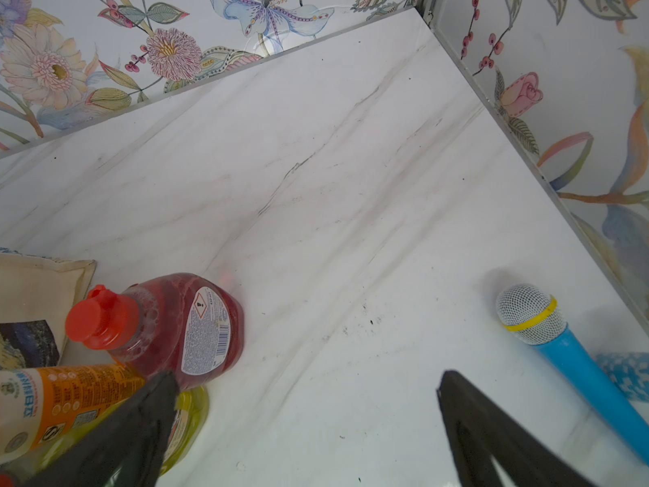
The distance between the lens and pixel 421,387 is 12.0 inches.
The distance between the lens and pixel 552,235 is 13.6 inches.
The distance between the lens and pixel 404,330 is 12.7 inches.
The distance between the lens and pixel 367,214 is 14.5 inches.
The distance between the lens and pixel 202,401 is 11.7 inches.
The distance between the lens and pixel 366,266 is 13.6 inches.
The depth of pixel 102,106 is 18.4 inches.
